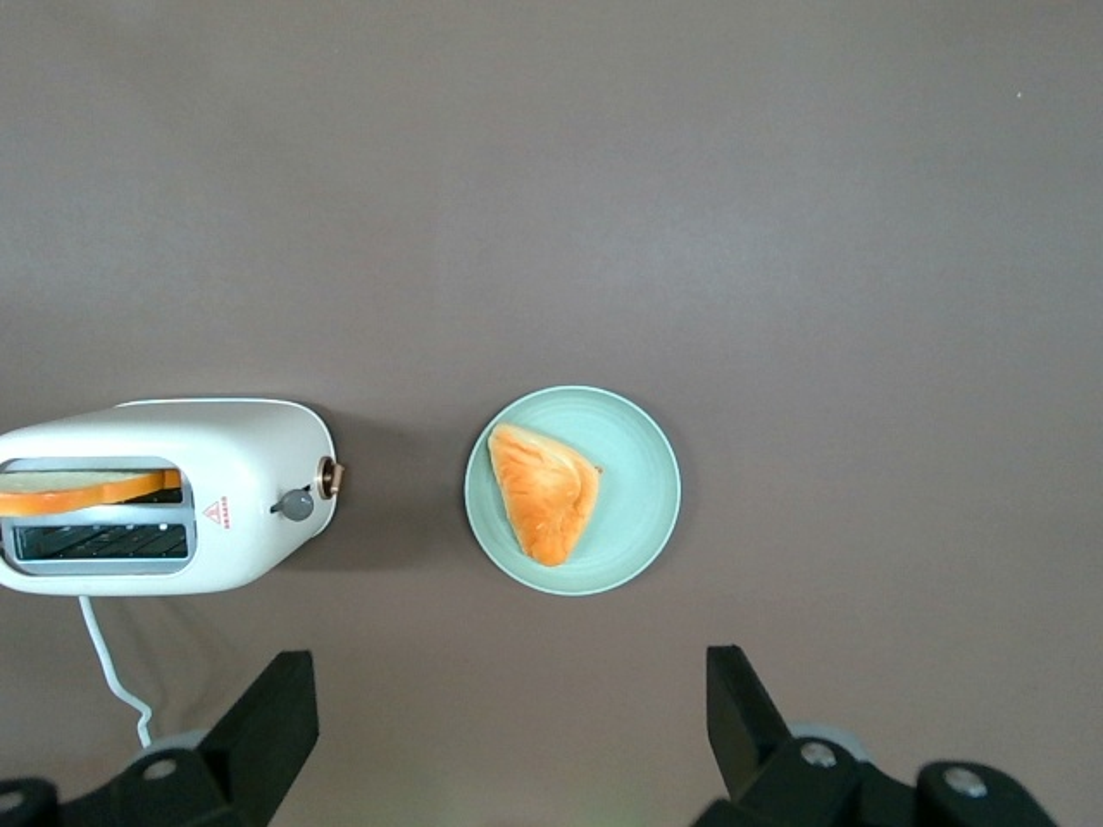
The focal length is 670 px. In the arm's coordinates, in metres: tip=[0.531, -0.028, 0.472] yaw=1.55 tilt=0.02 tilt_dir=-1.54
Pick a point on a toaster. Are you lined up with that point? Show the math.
Toaster: at (243, 500)
Where the gripper would land: (562, 407)
Gap right in the picture ≈ -0.225 m
Gap up in the picture ≈ -0.044 m
Picture right, in the arm's axes = (cos(yaw), sin(yaw)) = (cos(1.55), sin(1.55)) = (0.021, 1.000)
Picture up, in the arm's axes = (-sin(yaw), cos(yaw)) = (-1.000, 0.021)
Move = gap right * picture right + gap up * picture up = -0.225 * (0.021, 1.000) + (-0.044) * (-1.000, 0.021) = (0.039, -0.226) m
New position = tip + move = (0.531, -0.028) + (0.039, -0.226) = (0.570, -0.254) m
Distance to move = sqrt(0.039^2 + (-0.226)^2) = 0.229 m
Lined up (within 0.02 m)? 0.229 >= 0.02, so no
